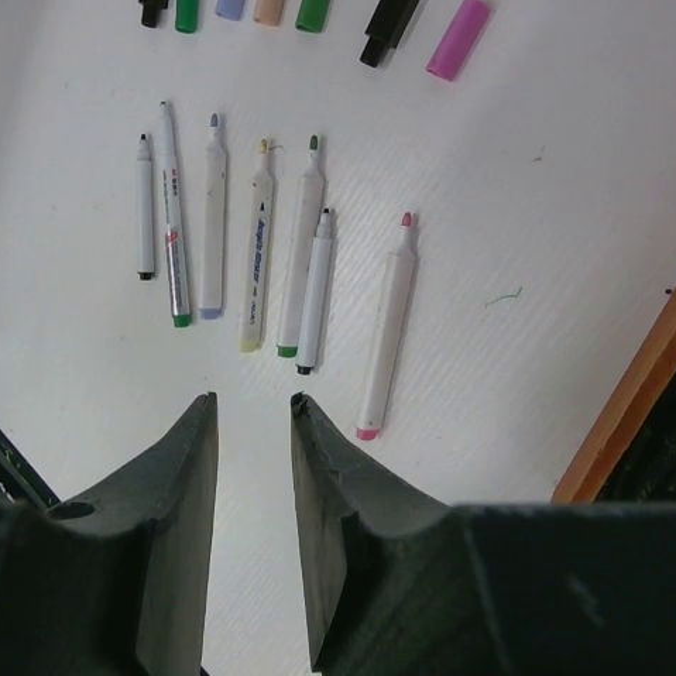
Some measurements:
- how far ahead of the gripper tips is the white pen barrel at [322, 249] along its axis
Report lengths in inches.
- About 5.0 inches, forward only.
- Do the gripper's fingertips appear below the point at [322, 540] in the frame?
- No.
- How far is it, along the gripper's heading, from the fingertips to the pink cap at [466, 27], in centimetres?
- Something like 16.2 centimetres.
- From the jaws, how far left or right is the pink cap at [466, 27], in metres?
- Maybe 0.088 metres to the right.
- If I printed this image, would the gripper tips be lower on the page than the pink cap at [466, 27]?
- Yes.
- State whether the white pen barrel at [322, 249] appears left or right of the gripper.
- Right.
